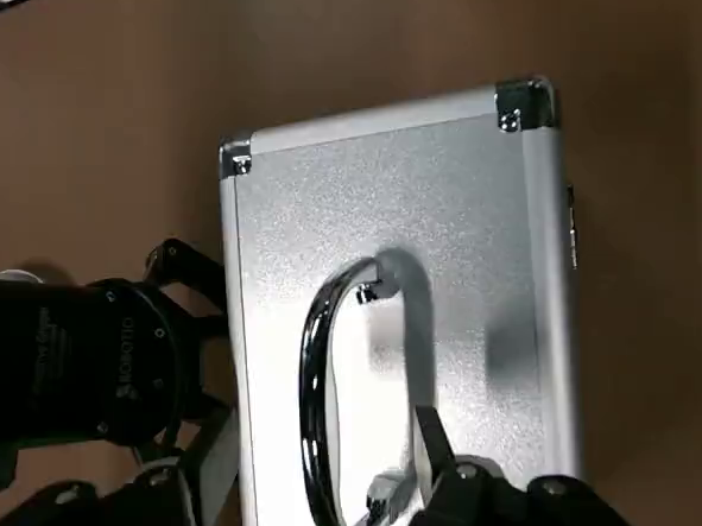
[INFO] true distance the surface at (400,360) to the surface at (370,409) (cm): 2.6
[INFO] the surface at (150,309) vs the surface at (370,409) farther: surface at (150,309)
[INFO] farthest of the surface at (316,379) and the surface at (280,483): surface at (280,483)
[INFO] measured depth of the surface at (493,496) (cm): 9.7
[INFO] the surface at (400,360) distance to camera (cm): 19.2
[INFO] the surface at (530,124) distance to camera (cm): 17.1
